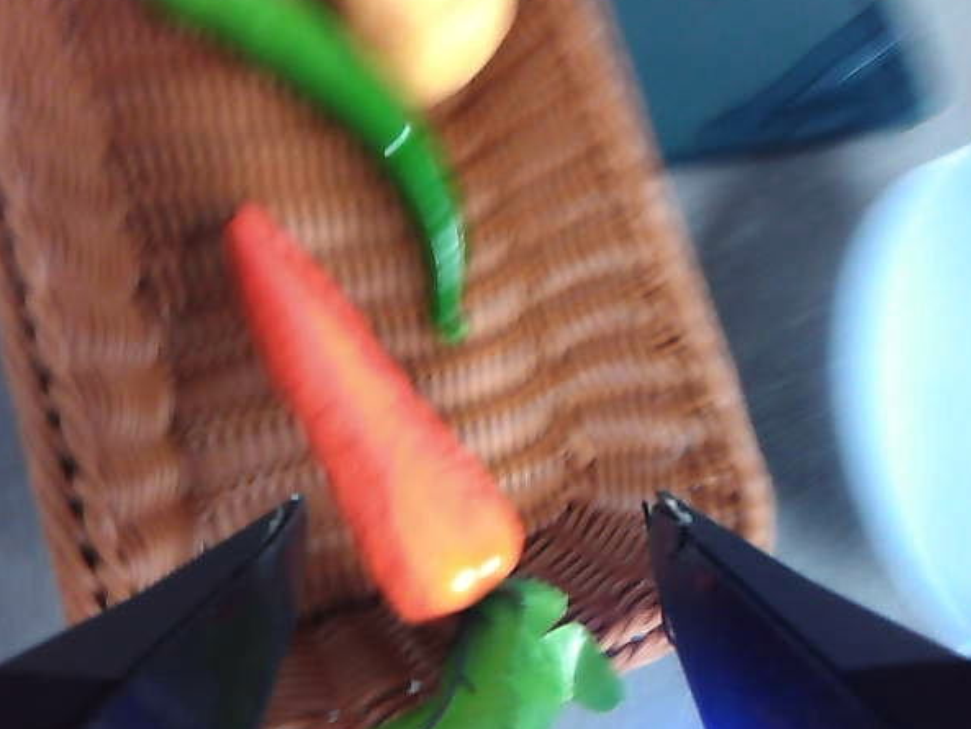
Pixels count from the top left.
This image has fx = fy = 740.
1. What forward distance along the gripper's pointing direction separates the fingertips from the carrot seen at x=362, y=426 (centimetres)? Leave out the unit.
6.9
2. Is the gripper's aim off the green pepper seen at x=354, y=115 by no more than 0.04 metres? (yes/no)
no
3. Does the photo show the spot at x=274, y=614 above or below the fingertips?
below
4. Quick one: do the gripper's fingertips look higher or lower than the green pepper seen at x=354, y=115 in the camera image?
lower
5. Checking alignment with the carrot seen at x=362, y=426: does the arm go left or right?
left
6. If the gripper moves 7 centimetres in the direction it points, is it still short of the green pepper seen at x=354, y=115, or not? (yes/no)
yes
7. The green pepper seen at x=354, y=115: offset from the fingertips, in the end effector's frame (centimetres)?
4.2 to the left; 6.4 up; 14.5 forward
